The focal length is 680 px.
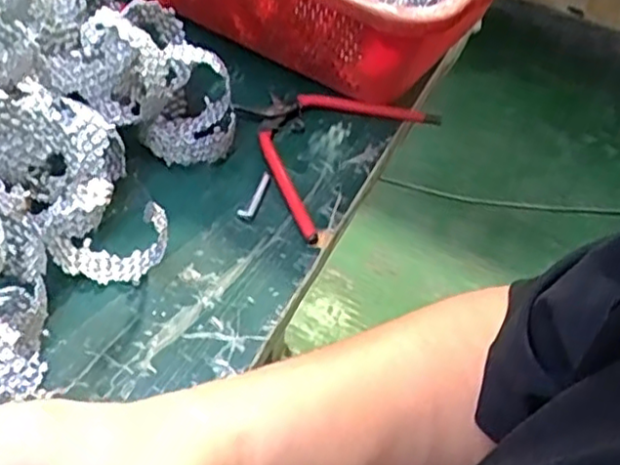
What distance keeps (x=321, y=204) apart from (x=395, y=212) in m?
1.03

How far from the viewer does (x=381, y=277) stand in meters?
1.34

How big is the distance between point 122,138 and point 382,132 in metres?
0.18

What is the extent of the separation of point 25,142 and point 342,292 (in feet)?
3.06

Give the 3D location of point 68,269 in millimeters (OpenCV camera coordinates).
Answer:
(-134, 20, 374)

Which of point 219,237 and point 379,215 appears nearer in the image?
point 219,237

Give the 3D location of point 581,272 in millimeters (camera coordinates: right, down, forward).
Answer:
(106, 15, 267)

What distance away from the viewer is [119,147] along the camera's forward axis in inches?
16.20

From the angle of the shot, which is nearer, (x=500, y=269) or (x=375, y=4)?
(x=375, y=4)

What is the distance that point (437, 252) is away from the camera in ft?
4.51

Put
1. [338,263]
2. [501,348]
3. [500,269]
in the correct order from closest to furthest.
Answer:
[501,348] → [338,263] → [500,269]

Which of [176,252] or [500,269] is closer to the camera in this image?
[176,252]

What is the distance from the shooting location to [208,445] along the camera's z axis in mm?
235

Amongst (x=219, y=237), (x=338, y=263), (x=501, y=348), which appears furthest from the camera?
(x=338, y=263)

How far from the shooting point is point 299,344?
46.94 inches

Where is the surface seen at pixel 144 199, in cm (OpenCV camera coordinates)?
(-10.5, -2.1, 43.0)

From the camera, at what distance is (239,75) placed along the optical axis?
0.52 meters

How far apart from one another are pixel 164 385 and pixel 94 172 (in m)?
0.12

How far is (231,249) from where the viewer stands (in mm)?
408

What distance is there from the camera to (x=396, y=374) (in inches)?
12.00

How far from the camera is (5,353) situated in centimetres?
29.0

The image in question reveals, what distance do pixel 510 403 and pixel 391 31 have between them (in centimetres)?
23.8

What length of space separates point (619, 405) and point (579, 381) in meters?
0.03
